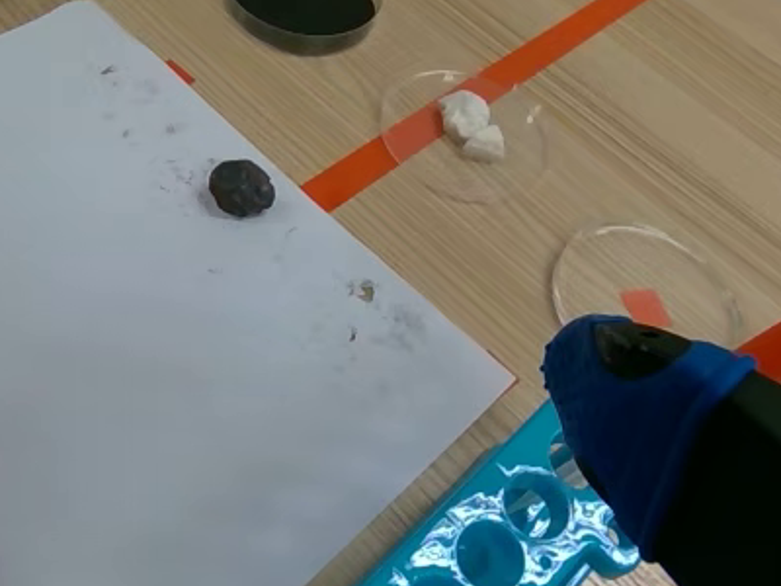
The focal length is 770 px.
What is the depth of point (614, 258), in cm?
37.0
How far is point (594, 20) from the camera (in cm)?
46.4
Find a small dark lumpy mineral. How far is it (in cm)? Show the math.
Position in the image: (243, 188)
Endpoints: (209, 188), (272, 188)
Span in the image = 272 - 209 = 63 px
Real span ≈ 2.8 cm
Distance = focal length · real span / span in the image = 770 · 2.8 / 63 = 34.2 cm
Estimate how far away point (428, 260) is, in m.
0.354
